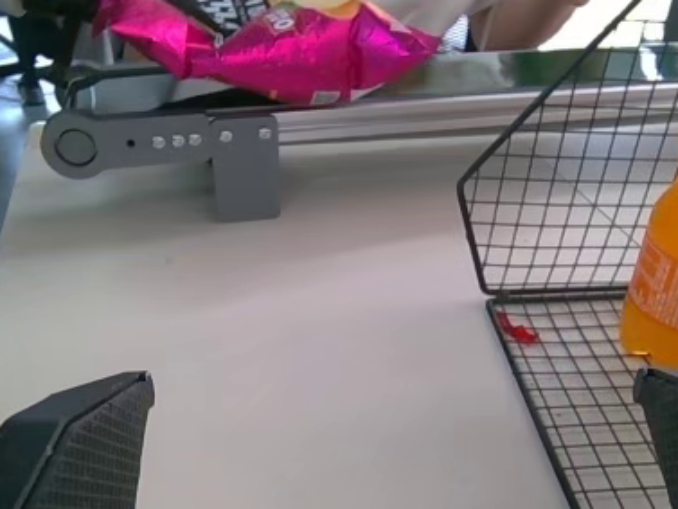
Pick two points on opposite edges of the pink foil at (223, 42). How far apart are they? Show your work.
Physical span ≈ 18.7 cm
Opposite edges: (96, 28), (416, 64)
Span in pixels = √((416 − 96)² + (64 − 28)²) = 322 px
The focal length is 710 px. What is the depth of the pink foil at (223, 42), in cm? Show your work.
Distance = focal length × physical span ÷ span in pixels = 710 × 18.7 ÷ 322 = 41.2 cm
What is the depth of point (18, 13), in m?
0.379
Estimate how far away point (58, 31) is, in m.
0.401
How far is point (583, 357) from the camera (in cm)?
35.5
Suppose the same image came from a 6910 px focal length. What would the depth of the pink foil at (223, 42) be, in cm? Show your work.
Distance = focal length × physical span ÷ span in pixels = 6910 × 18.7 ÷ 322 = 401.3 cm
